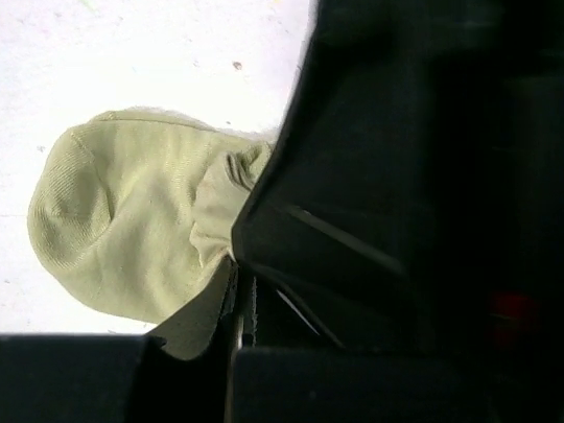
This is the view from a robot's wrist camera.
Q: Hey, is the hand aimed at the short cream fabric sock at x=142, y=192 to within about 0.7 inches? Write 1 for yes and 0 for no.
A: 0
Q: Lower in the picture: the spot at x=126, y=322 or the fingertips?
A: the spot at x=126, y=322
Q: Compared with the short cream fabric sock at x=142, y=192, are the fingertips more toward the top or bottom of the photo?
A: bottom
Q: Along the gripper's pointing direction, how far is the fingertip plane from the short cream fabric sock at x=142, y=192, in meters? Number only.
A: 0.028
